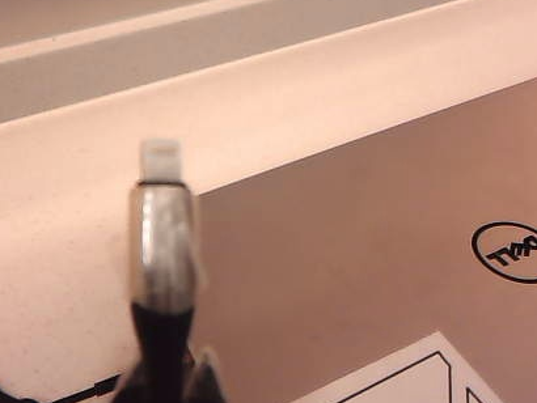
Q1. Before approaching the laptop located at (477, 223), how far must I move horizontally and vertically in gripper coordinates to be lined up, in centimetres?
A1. 13.5 cm right, 10.9 cm down

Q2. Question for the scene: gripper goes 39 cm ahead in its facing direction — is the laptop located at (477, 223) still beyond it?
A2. no

